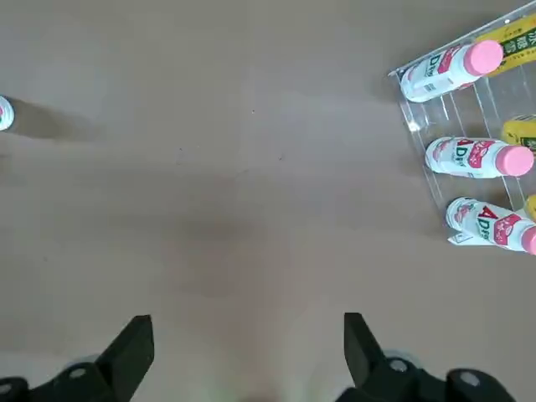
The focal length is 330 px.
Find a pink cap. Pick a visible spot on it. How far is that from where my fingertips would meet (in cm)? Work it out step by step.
Where the fingertips would meet: at (251, 316), depth ≈ 15.6 cm
Pink cap: at (482, 58), depth ≈ 39.9 cm
Forward = object depth - fingertip depth = 39.9 - 15.6 = 24.3 cm
Right of the fingertips ≈ 27.4 cm
Down from the fingertips ≈ -23.4 cm
Total distance = sqrt(forward^2 + right^2 + down^2) = sqrt(24.3^2 + 27.4^2 + (-23.4)^2) = 43.5 cm
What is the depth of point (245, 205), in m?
0.638
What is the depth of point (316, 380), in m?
0.711
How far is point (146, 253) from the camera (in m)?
0.657
